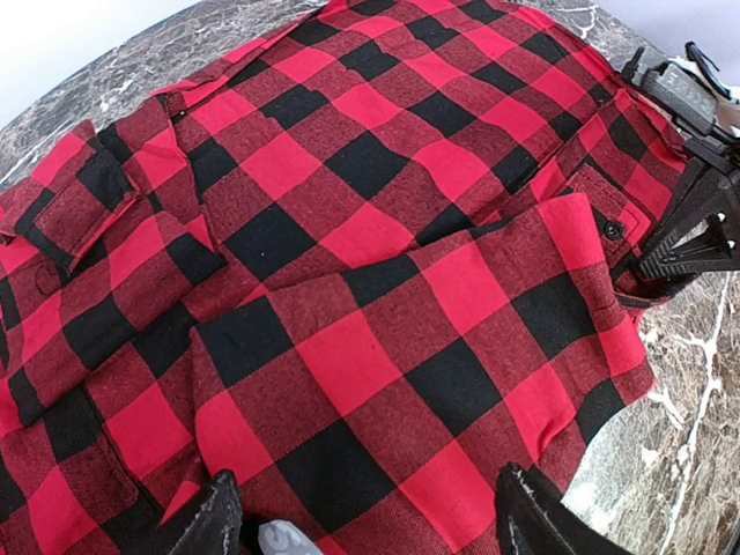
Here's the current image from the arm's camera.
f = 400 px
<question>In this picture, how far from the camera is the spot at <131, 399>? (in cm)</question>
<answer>18.2 centimetres from the camera.</answer>
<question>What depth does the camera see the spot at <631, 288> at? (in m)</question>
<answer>Looks like 0.209 metres.</answer>
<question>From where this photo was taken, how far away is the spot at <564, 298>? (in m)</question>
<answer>The camera is 0.196 metres from the spot at <564, 298>.</answer>
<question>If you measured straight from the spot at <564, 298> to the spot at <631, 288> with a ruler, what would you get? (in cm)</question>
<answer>6.1 centimetres or so.</answer>
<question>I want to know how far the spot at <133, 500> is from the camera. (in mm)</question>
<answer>157 millimetres.</answer>
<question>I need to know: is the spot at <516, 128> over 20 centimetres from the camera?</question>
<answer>Yes</answer>
